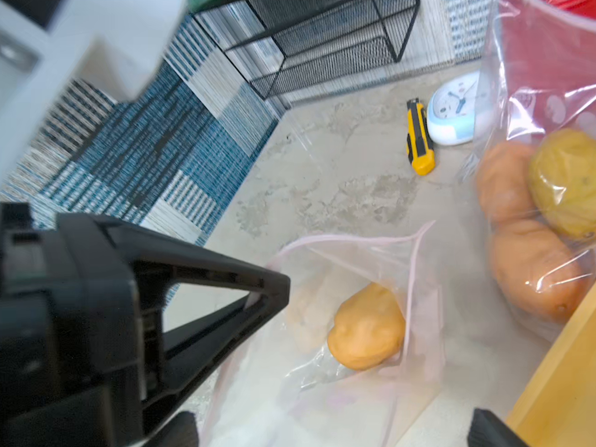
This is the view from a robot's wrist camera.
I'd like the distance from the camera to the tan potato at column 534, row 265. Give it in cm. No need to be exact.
24 cm
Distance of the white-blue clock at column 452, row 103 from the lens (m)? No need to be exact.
0.43 m
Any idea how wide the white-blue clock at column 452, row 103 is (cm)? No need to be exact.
7 cm
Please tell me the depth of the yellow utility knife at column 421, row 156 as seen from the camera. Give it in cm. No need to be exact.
43 cm
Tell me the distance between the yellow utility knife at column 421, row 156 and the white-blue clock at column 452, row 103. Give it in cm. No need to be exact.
8 cm
